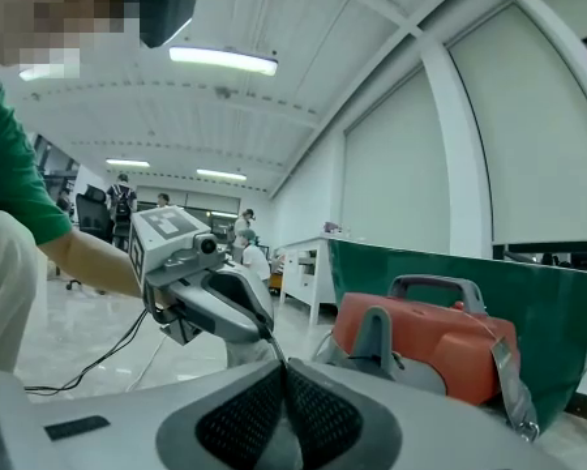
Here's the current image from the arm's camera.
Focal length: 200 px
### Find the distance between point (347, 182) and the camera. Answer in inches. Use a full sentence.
Looking through the camera, point (347, 182) is about 100.9 inches away.

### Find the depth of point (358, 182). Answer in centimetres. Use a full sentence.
The range from the camera to point (358, 182) is 234.2 centimetres.

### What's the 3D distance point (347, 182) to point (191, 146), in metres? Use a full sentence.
The distance separating point (347, 182) and point (191, 146) is roughly 3.516 metres.

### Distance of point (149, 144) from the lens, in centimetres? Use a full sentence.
The distance from the camera to point (149, 144) is 370.2 centimetres.

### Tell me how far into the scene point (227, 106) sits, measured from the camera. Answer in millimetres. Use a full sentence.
Seen from the camera, point (227, 106) lies at a depth of 2614 millimetres.

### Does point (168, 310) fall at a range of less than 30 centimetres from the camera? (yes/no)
Yes

